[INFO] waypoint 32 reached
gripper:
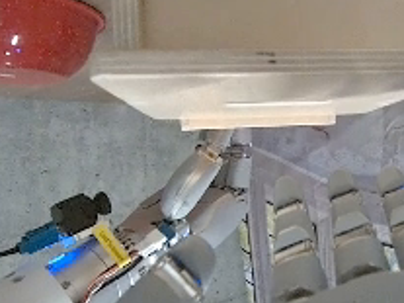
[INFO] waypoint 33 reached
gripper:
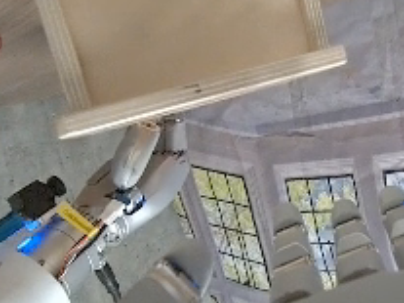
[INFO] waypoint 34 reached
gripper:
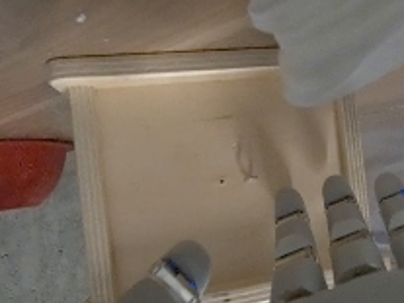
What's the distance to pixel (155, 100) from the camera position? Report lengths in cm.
18.3
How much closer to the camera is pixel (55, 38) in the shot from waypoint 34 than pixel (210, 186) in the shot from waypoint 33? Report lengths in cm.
91.5
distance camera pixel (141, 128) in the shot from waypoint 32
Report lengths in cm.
113.6
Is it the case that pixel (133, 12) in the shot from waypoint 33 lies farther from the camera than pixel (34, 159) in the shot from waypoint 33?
no
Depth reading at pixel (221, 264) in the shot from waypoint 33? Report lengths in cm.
116.1
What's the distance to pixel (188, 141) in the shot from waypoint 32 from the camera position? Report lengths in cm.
120.2
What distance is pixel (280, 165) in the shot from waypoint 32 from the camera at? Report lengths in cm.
97.2
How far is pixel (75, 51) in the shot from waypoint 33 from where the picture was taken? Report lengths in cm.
23.5
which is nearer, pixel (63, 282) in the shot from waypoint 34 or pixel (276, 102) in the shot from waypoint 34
pixel (276, 102) in the shot from waypoint 34
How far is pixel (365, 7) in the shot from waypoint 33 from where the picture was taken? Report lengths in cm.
73.7
